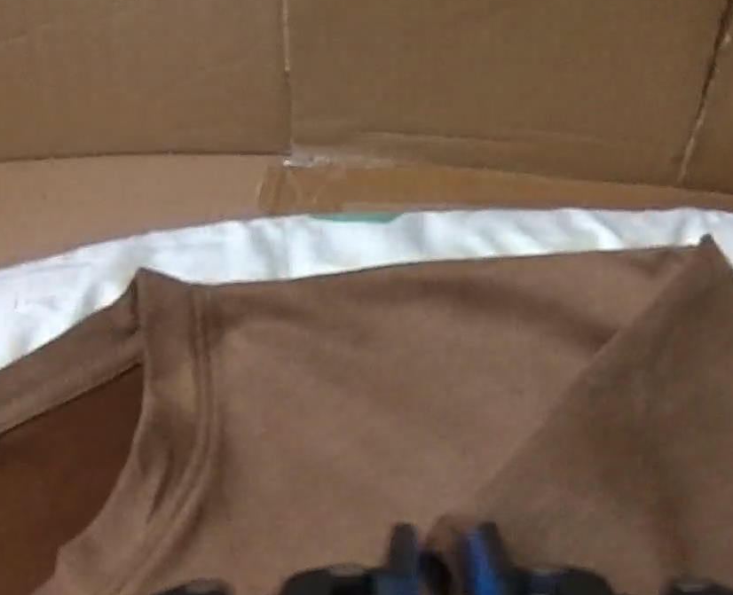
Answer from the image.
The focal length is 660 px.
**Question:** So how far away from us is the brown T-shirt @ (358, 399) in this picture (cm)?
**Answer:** 20.2cm

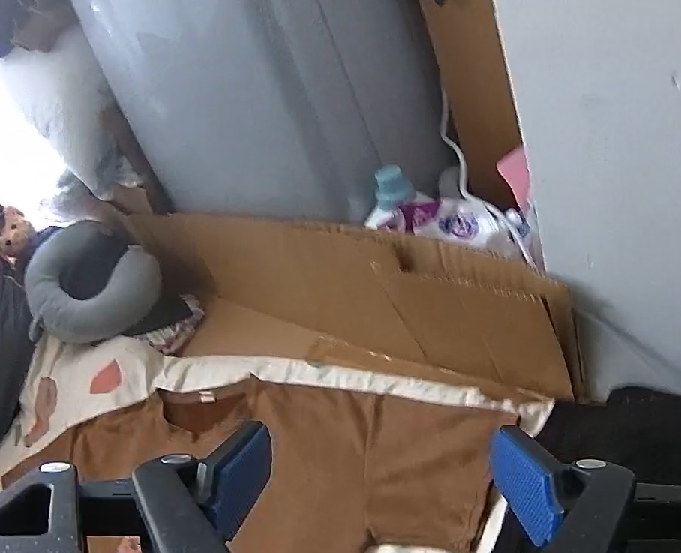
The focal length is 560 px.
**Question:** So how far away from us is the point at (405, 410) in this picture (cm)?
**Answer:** 72.7cm

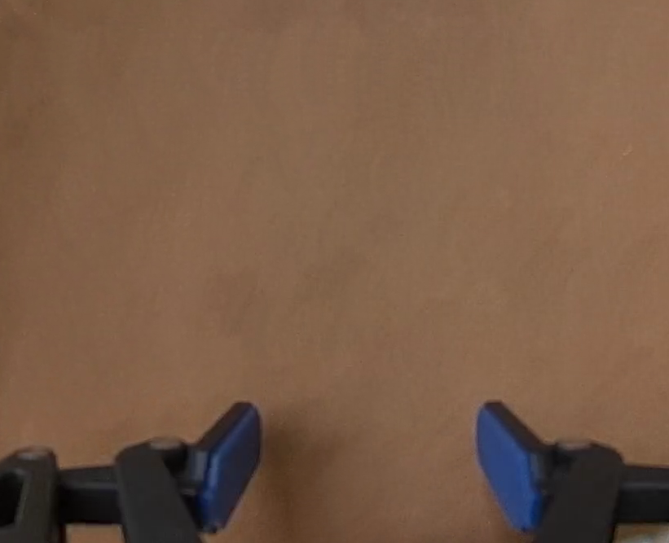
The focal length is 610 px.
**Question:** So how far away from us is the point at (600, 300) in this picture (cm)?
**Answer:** 20.0cm

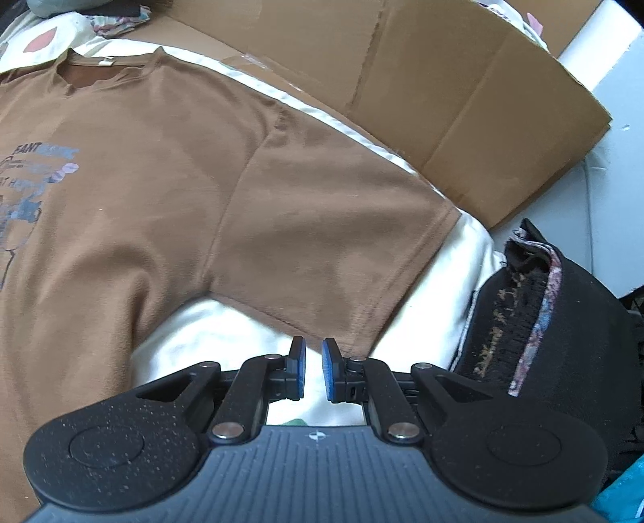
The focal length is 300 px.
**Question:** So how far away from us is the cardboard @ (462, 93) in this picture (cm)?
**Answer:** 22.4cm

